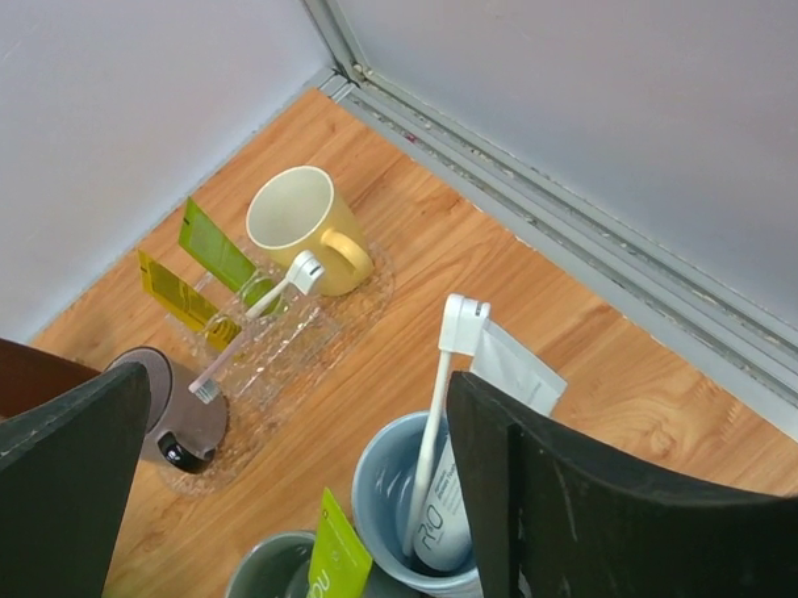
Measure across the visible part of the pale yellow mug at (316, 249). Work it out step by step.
Real span ~ 11.9 cm
Edges: (271, 178), (344, 294)
Apparent span = sqrt((344 - 271)**2 + (294 - 178)**2) = 137 px
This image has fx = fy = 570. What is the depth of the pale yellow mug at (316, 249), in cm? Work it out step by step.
Depth = focal length * real span / apparent span = 570 * 11.9 / 137 = 49.5 cm
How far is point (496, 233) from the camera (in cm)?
48.0
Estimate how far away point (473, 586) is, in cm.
27.9
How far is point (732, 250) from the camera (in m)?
0.386
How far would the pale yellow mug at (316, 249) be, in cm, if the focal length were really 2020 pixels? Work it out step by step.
Depth = focal length * real span / apparent span = 2020 * 11.9 / 137 = 175.5 cm
